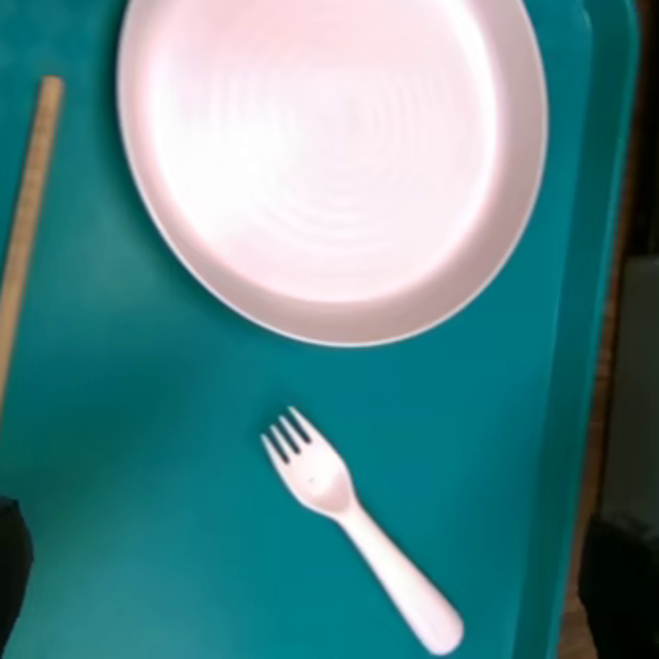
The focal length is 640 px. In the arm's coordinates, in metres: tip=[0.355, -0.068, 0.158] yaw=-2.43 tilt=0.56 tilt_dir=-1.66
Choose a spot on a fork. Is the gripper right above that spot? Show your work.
Fork: pixel (308, 462)
Spot straight below the gripper: (129, 361)
Error right in the image: about 0.073 m
Error up in the image: about -0.046 m
Image right, in the arm's axes = (cos(yaw), sin(yaw)) = (cos(-2.43), sin(-2.43)) = (-0.757, -0.653)
Image up, in the arm's axes = (-sin(yaw), cos(yaw)) = (0.653, -0.757)
Move = error right * image right + error up * image up = 0.073 * (-0.757, -0.653) + (-0.046) * (0.653, -0.757) = (-0.085, -0.013) m
New position = tip + move = (0.355, -0.068) + (-0.085, -0.013) = (0.270, -0.081) m
Length of the move = sqrt((-0.085)^2 + (-0.013)^2) = 0.086 m
Lined up (within 0.02 m)? 0.086 >= 0.02, so no
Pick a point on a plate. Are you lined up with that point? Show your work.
Plate: pixel (334, 87)
Spot straight below the gripper: (129, 361)
Error right in the image: about 0.082 m
Error up in the image: about 0.110 m
Image right, in the arm's axes = (cos(yaw), sin(yaw)) = (cos(-2.43), sin(-2.43)) = (-0.757, -0.653)
Image up, in the arm's axes = (-sin(yaw), cos(yaw)) = (0.653, -0.757)
Move = error right * image right + error up * image up = 0.082 * (-0.757, -0.653) + 0.110 * (0.653, -0.757) = (0.010, -0.137) m
New position = tip + move = (0.355, -0.068) + (0.010, -0.137) = (0.365, -0.205) m
Length of the move = sqrt(0.010^2 + (-0.137)^2) = 0.137 m
Lined up (within 0.02 m)? 0.137 >= 0.02, so no
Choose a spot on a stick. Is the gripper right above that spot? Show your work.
Stick: pixel (54, 87)
Spot straight below the gripper: (129, 361)
Error right in the image: about -0.026 m
Error up in the image: about 0.099 m
Image right, in the arm's axes = (cos(yaw), sin(yaw)) = (cos(-2.43), sin(-2.43)) = (-0.757, -0.653)
Image up, in the arm's axes = (-sin(yaw), cos(yaw)) = (0.653, -0.757)
Move = error right * image right + error up * image up = -0.026 * (-0.757, -0.653) + 0.099 * (0.653, -0.757) = (0.084, -0.058) m
New position = tip + move = (0.355, -0.068) + (0.084, -0.058) = (0.439, -0.126) m
Length of the move = sqrt(0.084^2 + (-0.058)^2) = 0.102 m
Lined up (within 0.02 m)? 0.102 >= 0.02, so no
